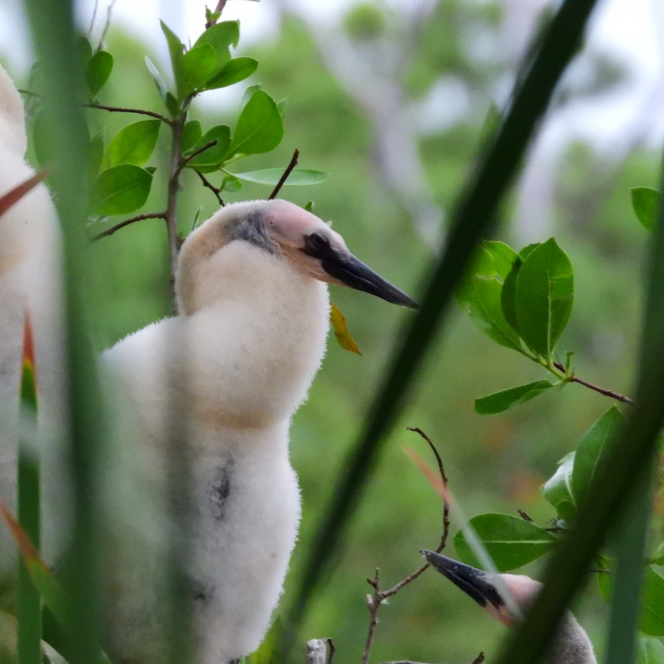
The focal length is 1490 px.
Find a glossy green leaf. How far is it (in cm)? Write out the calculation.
Location: (544, 296)
Endpoints: (538, 354), (550, 238)
Size in the image = √((550 − 538)² + (354 − 238)²) = 117 px
True size ≈ 5.8 cm
Distance = focal length × true size ÷ size in the image = 1490 × 5.8 ÷ 117 = 73.9 cm
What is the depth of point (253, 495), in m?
0.699
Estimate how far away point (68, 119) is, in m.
0.403
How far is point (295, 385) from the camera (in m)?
0.721
